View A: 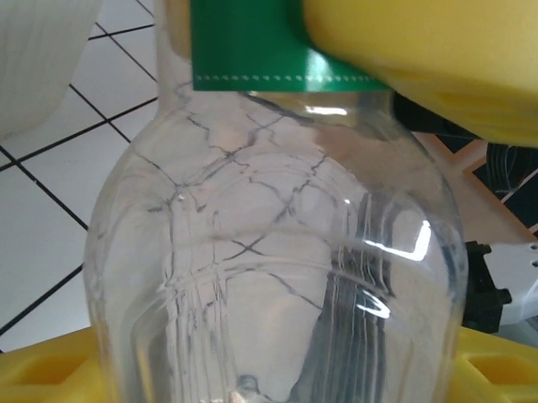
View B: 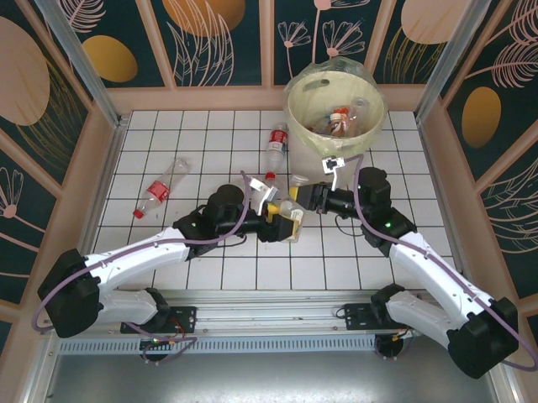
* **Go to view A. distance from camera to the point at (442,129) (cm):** 11.6
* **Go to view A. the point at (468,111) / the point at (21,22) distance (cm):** 25.6
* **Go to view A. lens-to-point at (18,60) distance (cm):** 24.2
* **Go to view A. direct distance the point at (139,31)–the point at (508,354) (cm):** 52.6
